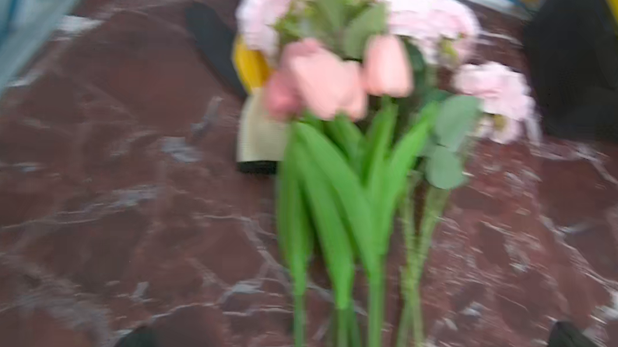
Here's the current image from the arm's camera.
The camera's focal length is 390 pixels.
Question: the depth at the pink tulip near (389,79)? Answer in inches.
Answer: 11.3 inches

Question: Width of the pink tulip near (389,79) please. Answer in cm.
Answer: 3.4 centimeters

